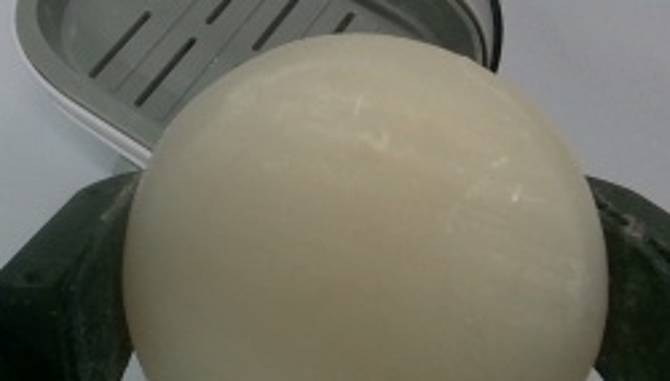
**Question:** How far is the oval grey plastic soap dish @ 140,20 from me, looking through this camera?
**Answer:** 164 mm

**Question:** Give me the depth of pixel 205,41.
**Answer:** 162 mm

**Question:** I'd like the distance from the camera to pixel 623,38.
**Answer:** 183 mm

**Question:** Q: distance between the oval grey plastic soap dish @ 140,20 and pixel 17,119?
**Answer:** 77 mm

